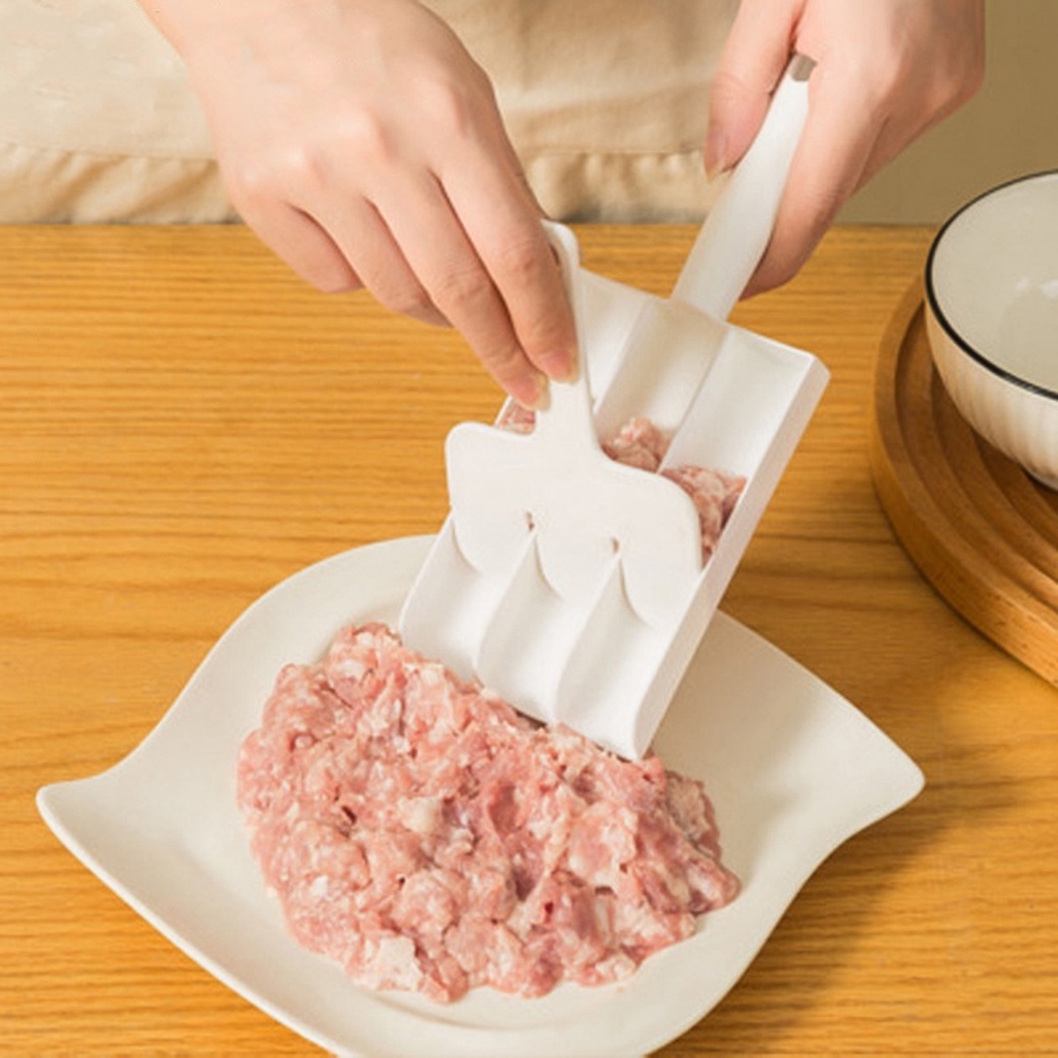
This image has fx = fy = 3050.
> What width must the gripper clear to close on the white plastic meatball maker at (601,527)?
Roughly 0.110 m.
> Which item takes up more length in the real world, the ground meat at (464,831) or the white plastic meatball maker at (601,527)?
The white plastic meatball maker.
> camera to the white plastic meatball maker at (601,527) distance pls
Roughly 1.072 m.
